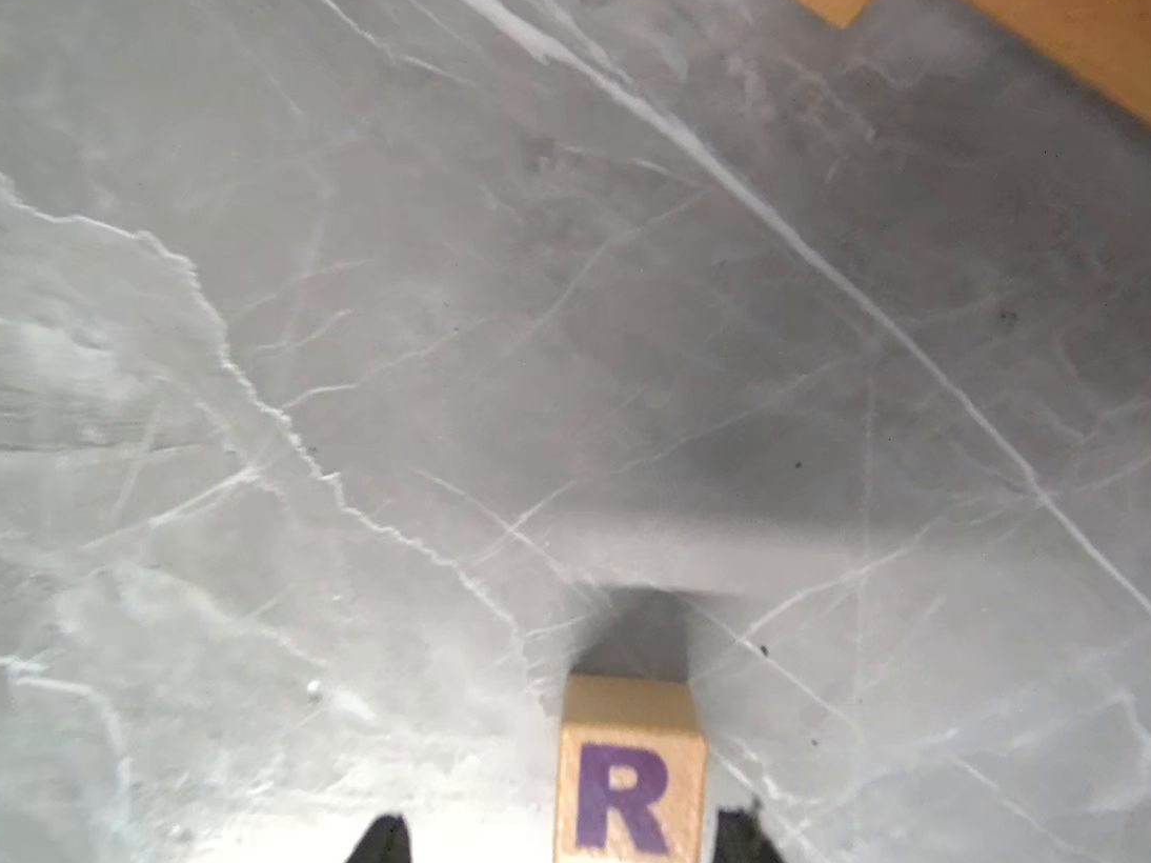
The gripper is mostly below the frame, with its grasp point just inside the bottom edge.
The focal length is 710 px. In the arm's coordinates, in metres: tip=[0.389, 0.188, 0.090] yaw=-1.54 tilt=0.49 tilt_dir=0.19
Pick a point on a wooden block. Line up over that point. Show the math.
Wooden block: at (631, 746)
Where the gripper would land: (564, 728)
Gap right in the image ≈ 0.013 m
Gap up in the image ≈ -0.002 m
Image right, in the arm's axes = (cos(yaw), sin(yaw)) = (cos(-1.54), sin(-1.54)) = (0.031, -1.000)
Image up, in the arm's axes = (-sin(yaw), cos(yaw)) = (1.000, 0.031)
Move = gap right · image right + gap up · image up = 0.013 · (0.031, -1.000) + (-0.002) · (1.000, 0.031) = (-0.002, -0.013) m
New position = tip + move = (0.389, 0.188) + (-0.002, -0.013) = (0.387, 0.175) m
Length of the move = √((-0.002)² + (-0.013)²) = 0.013 m
Already lined up (within 0.02 m)? 0.013 < 0.02, so yes
